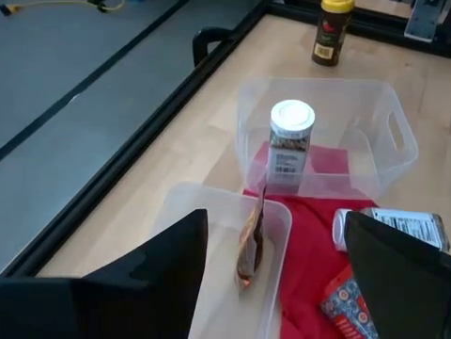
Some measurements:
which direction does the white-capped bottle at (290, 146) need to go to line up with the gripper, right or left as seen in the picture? left
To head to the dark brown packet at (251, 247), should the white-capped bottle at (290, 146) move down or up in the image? down
